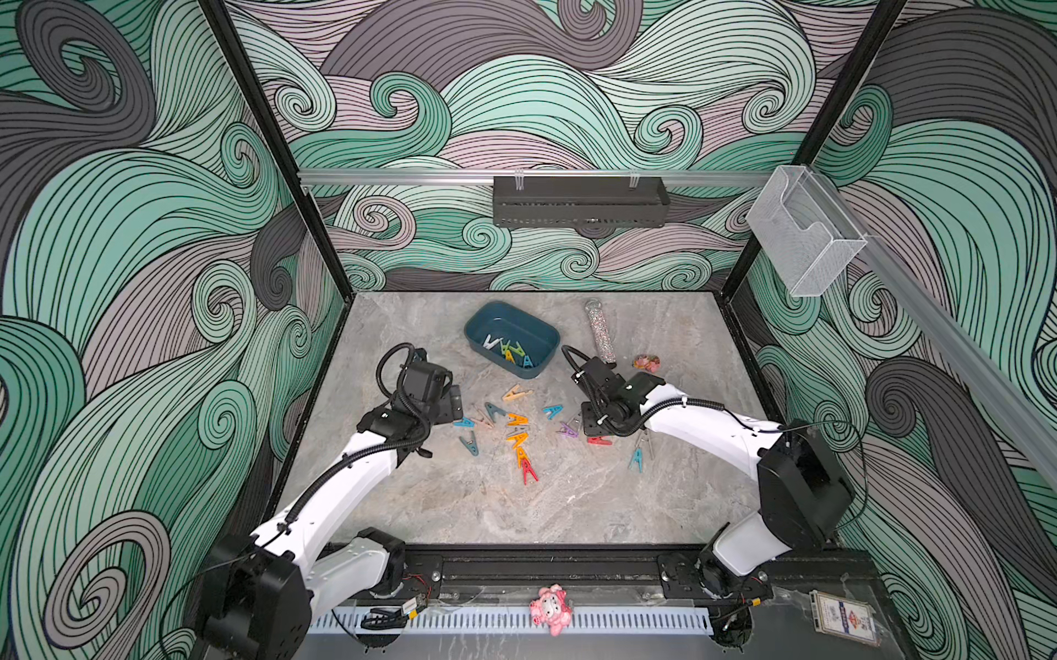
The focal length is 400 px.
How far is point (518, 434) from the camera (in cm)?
93.1
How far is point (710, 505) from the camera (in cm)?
84.2
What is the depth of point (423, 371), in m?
0.630
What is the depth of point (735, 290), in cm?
123.5
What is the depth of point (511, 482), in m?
0.869
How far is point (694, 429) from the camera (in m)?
0.536
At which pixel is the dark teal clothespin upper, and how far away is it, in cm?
(491, 410), 96.8 cm
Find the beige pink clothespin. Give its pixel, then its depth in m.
(485, 421), 0.947 m
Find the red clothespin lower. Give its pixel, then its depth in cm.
(527, 468), 87.9 cm
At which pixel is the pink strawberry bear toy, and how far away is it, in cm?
(652, 362), 102.5 cm
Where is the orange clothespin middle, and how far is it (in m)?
(517, 439), 0.924 m
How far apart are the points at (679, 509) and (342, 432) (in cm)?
77.0
